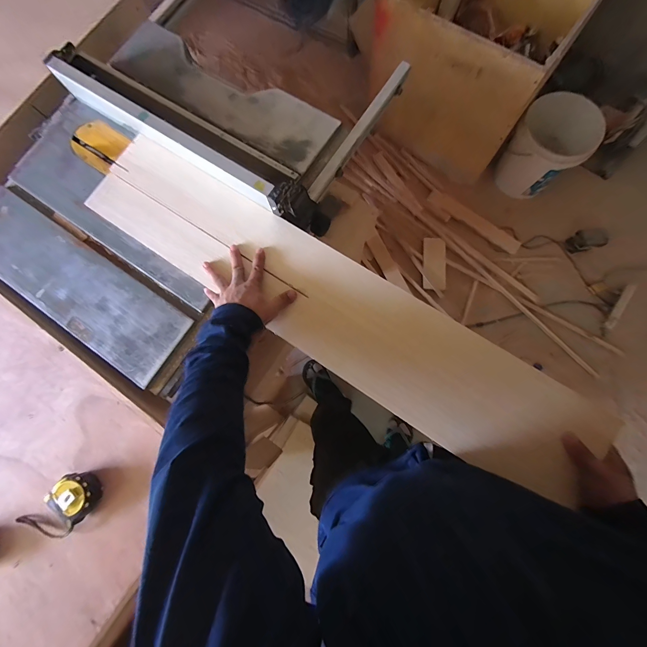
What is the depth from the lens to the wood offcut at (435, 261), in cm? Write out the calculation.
Opposite edges: (437, 238), (435, 292)
True span across the view ≈ 24.8 cm
Apparent span = √((437 - 435)² + (292 - 238)²) = 54 px
Focal length ≈ 310 px
Depth = focal length · true span / apparent span = 310 · 24.8 / 54 = 142.4 cm
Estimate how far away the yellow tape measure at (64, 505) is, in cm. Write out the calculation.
Opposite edges: (37, 530), (97, 476)
True span across the view ≈ 13.8 cm
Apparent span = √((97 - 37)² + (530 - 476)²) = 81 px
Depth = focal length · true span / apparent span = 310 · 13.8 / 81 = 52.8 cm
